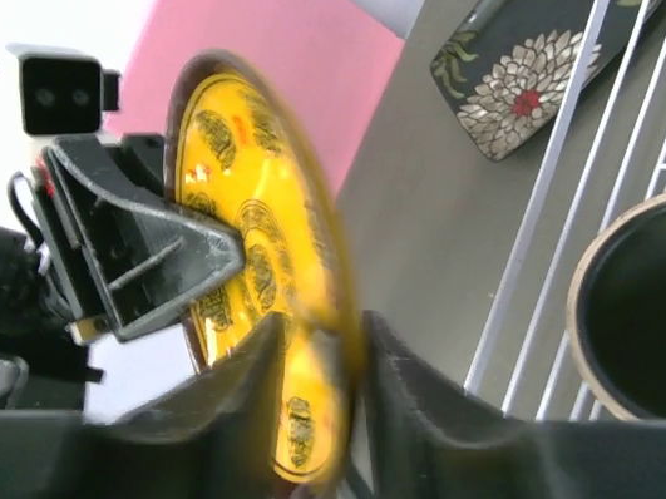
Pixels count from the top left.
> Could you check which is nearer to the camera, point (230, 393) or point (330, 314)?
Options: point (330, 314) | point (230, 393)
point (230, 393)
> What's the depth to point (217, 220)?
Options: 16.8 inches | 11.5 inches | 7.8 inches
7.8 inches
> depth of point (319, 316)
Options: 5.4 inches | 3.0 inches
5.4 inches
> depth of point (390, 339)
Options: 4.6 inches | 7.4 inches | 11.9 inches
4.6 inches
